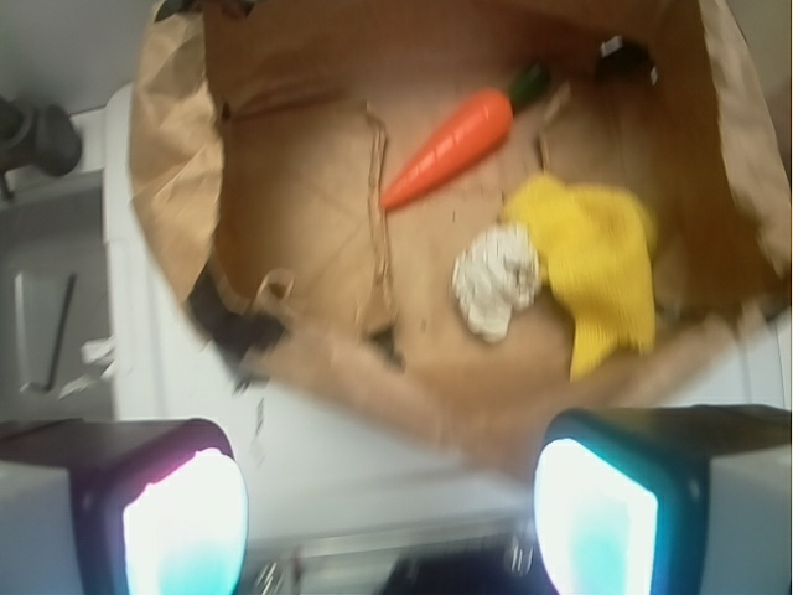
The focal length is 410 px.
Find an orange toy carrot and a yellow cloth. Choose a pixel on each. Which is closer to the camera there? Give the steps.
Orange toy carrot: at (480, 124), depth ≈ 24.5 cm
Yellow cloth: at (592, 232), depth ≈ 20.9 cm
Comparison: 20.9 < 24.5
Closer to the camera: yellow cloth
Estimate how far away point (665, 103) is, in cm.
22.2
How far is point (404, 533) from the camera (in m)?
0.233
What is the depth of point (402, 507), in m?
0.234
